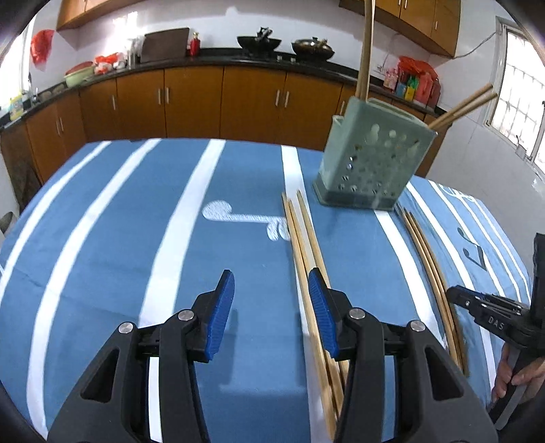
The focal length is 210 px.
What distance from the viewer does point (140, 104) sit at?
3.370ft

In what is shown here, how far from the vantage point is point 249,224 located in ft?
0.74

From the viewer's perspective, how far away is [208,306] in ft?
0.28

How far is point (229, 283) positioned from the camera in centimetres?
10.9

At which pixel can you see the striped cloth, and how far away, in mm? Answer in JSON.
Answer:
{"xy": [136, 238], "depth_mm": 185}

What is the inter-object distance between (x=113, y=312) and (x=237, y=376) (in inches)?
4.47

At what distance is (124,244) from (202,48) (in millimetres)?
1820

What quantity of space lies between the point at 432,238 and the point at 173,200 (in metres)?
0.38

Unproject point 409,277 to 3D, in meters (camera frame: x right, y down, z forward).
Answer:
(0.161, 0.066, 0.201)

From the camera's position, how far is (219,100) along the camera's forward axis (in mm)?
1125

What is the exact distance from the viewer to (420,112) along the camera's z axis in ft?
3.94

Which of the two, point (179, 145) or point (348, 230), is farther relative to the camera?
point (179, 145)

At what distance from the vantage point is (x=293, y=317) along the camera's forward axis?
158 mm

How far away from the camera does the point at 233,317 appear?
0.494ft

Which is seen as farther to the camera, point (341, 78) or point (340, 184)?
point (341, 78)

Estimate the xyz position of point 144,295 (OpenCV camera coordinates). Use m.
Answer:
(-0.108, 0.063, 0.146)

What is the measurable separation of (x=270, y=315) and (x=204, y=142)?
0.31 m

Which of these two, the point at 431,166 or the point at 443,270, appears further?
the point at 431,166
